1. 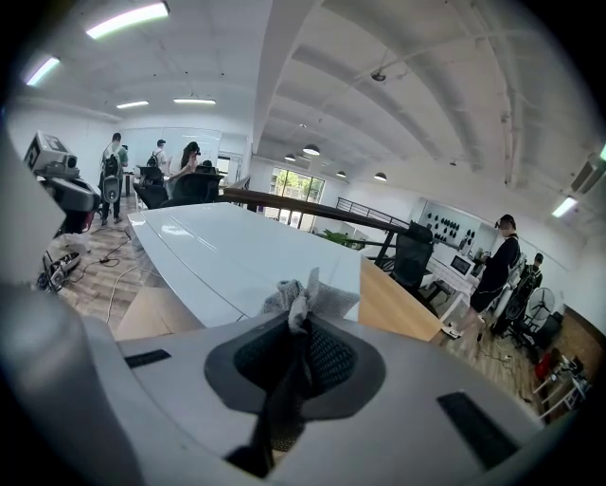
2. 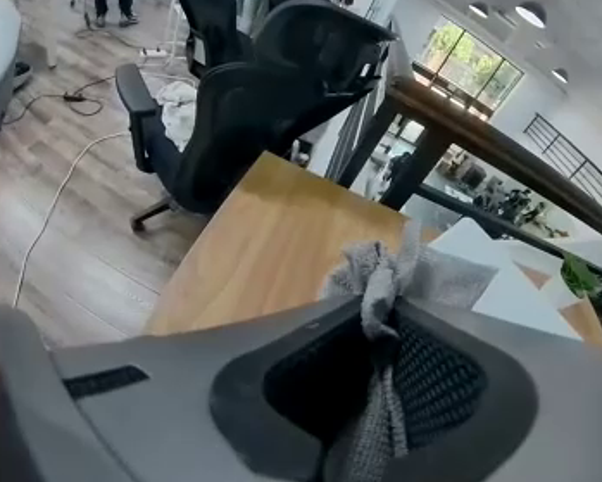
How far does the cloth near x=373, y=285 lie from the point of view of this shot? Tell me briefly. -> Approximately 0.11 m.
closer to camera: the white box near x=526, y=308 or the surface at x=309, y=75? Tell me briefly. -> I'd say the white box near x=526, y=308.
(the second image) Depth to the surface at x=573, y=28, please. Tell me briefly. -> 2.05 m, roughly.
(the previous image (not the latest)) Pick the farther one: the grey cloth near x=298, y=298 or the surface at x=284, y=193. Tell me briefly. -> My answer is the surface at x=284, y=193.
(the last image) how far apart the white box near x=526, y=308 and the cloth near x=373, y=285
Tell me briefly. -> My estimate is 0.16 m.
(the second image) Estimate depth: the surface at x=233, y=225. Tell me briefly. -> 0.45 m from the camera.
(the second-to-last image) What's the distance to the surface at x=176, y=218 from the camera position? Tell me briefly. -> The surface at x=176, y=218 sits about 0.24 m away.
